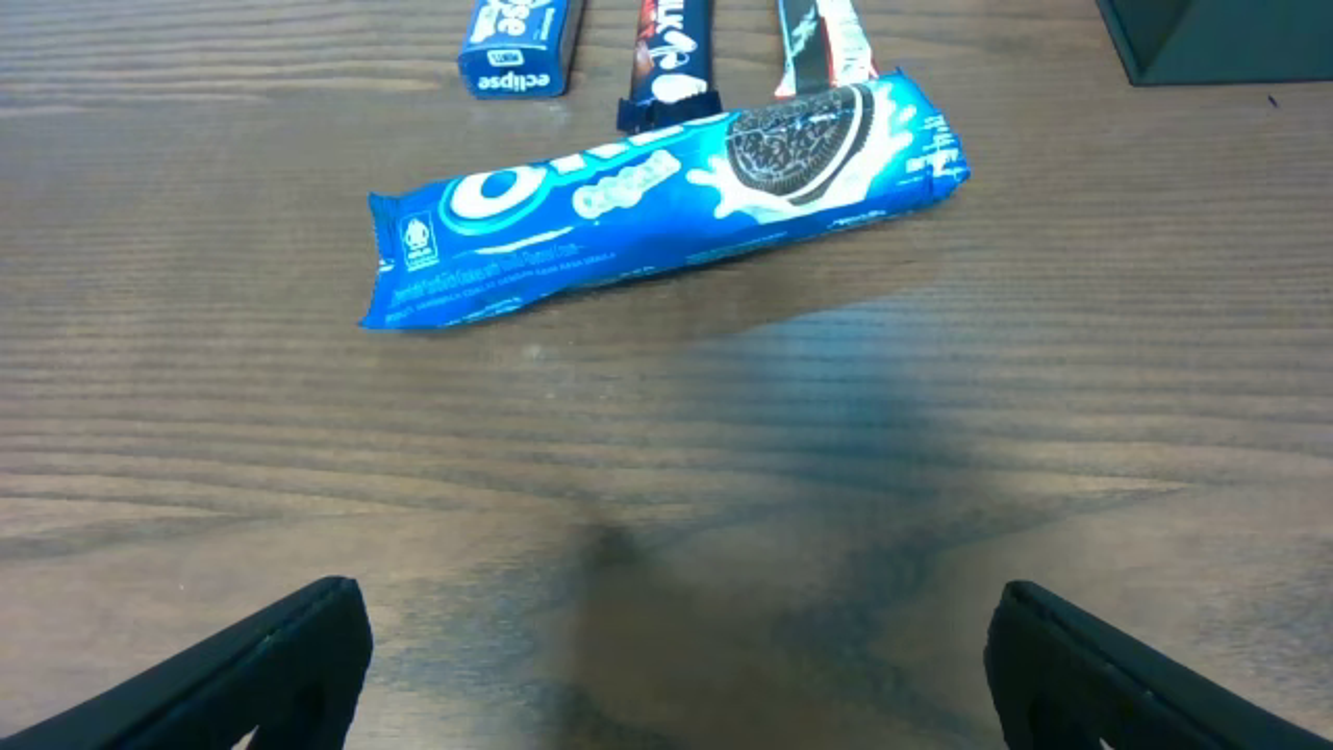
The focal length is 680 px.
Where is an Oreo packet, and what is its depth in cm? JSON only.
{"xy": [719, 186], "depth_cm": 19.3}
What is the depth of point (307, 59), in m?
0.294
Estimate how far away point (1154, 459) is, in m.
0.184
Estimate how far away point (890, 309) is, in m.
0.212
